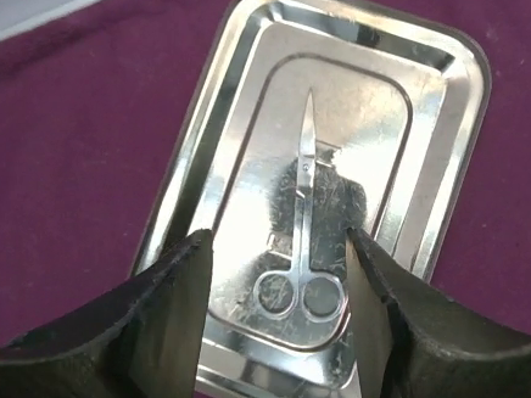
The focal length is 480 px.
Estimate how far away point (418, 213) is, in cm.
27.7
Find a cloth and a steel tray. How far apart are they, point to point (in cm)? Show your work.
Cloth: pixel (43, 134), depth: about 30.1 cm
Steel tray: pixel (337, 108), depth: about 28.7 cm
Gap across the image: about 18.8 cm
Depth gap = 30.1 - 28.7 = 1.4 cm
Distance = sqrt(gap across the image^2 + depth gap^2) = sqrt(18.8^2 + 1.4^2) = 18.9 cm
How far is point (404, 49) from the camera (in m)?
0.286
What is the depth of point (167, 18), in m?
0.300
